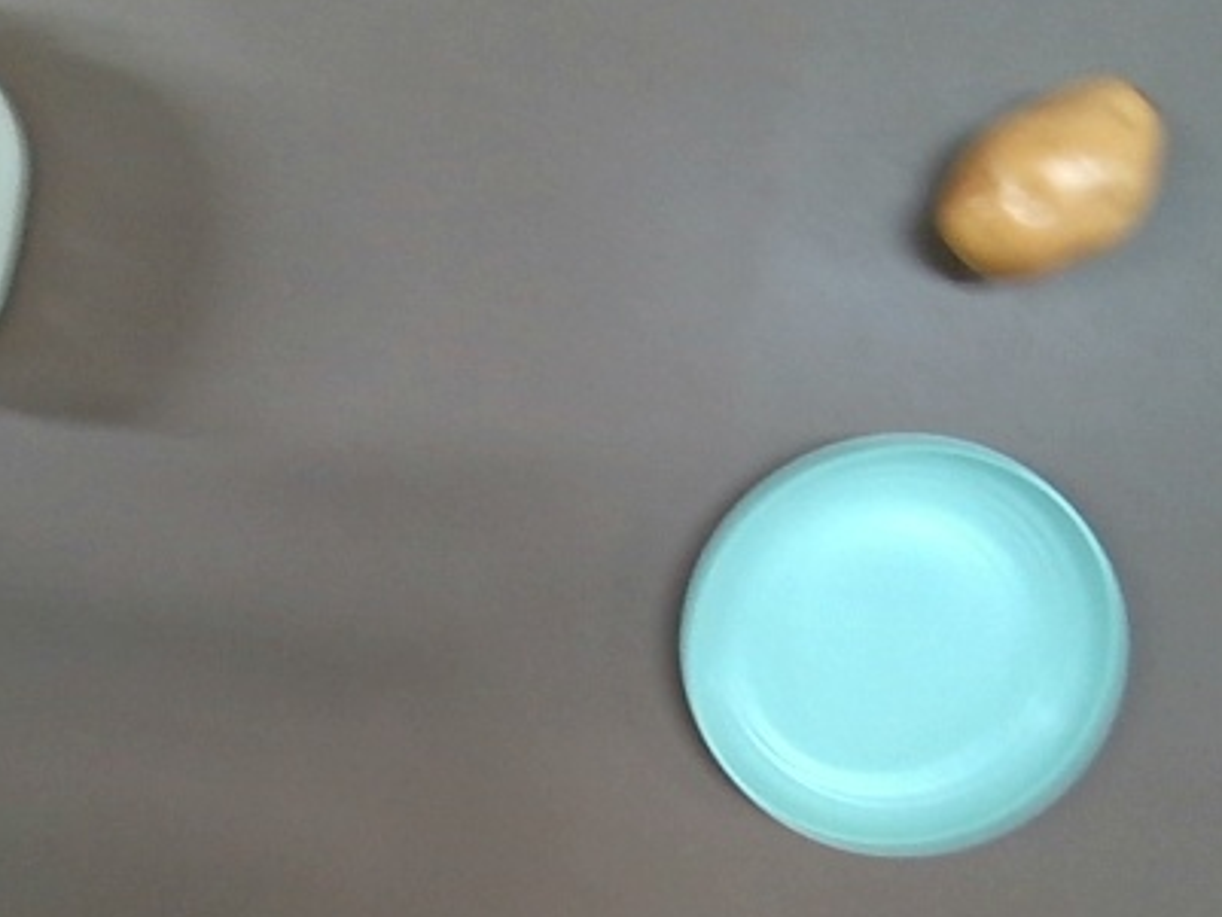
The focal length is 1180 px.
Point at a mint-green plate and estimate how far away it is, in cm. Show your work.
Pixel: (909, 616)
Edge pixels: (684, 645), (1126, 645)
Span in the image = 1126 - 684 = 442 px
True span ≈ 20.2 cm
Depth = focal length × true span / span in the image = 1180 × 20.2 / 442 = 53.9 cm
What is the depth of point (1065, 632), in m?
0.548
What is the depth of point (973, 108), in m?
0.520
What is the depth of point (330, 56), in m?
0.550
